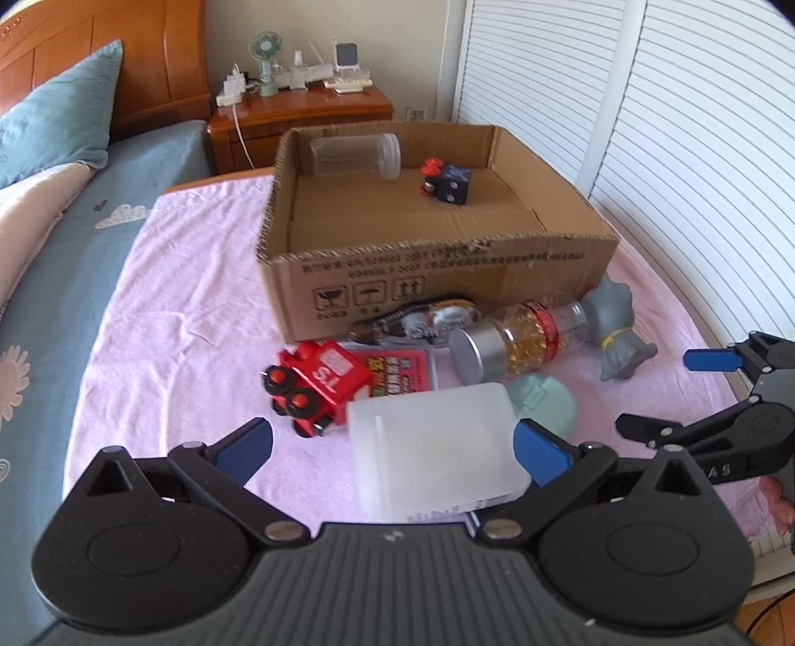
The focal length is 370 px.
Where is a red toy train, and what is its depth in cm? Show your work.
Pixel: (313, 382)
Edge pixels: (285, 415), (347, 351)
Size in the image = sqrt((347 - 285)**2 + (415 - 351)**2) = 89 px
Actual size ~ 5.0 cm
Distance from the camera = focal length * actual size / size in the image = 370 * 5.0 / 89 = 20.8 cm
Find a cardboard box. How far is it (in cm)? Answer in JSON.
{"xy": [376, 227], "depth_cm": 31.7}
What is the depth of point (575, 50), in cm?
54.7
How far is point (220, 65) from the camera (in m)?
0.840
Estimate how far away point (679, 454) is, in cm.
7.3
